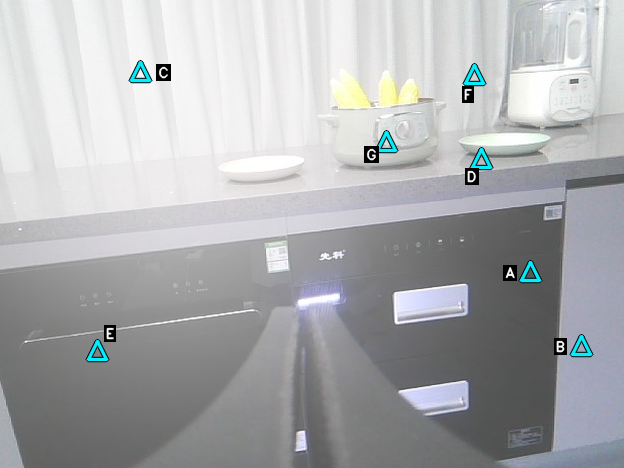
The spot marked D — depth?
The camera is 44.1 inches from the spot marked D.
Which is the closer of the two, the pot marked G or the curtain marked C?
The pot sits closer.
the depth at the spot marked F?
Around 62.0 inches.
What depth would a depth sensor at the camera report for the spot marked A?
About 43.3 inches from the camera.
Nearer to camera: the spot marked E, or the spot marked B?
That's the spot marked E.
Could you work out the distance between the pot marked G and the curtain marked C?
I get 31.9 inches.
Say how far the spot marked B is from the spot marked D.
roughly 19.1 inches
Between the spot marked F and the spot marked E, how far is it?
Close to 51.9 inches.
